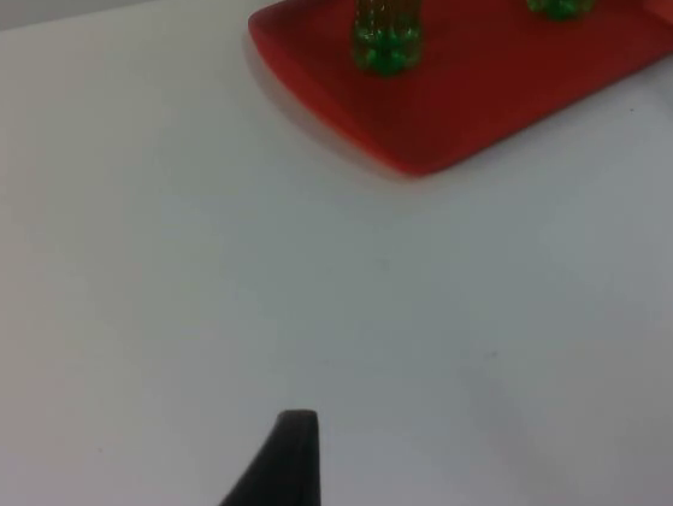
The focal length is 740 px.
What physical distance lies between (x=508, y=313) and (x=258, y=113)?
0.271 m

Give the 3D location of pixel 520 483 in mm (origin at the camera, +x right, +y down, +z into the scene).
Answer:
(101, 127, 408)

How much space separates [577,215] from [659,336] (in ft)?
0.357

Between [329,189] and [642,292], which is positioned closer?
[642,292]

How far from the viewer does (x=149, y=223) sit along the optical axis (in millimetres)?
537

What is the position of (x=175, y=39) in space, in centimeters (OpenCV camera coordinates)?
(-14.8, -19.6, 68.3)

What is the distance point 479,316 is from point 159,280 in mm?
216

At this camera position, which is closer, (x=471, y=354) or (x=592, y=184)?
(x=471, y=354)

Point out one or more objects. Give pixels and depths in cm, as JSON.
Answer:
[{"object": "tray", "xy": [468, 106], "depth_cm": 61.0}]

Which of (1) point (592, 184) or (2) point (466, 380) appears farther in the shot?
(1) point (592, 184)

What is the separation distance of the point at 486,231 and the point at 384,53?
192 millimetres

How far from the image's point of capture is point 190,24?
2.293 ft

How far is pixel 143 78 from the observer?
2.122 feet

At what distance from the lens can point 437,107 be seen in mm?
609

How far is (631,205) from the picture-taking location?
543 millimetres

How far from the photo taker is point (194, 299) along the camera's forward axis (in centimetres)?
49.2

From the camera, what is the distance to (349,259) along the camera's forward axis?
20.18 inches

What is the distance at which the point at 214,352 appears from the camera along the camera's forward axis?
0.465 m
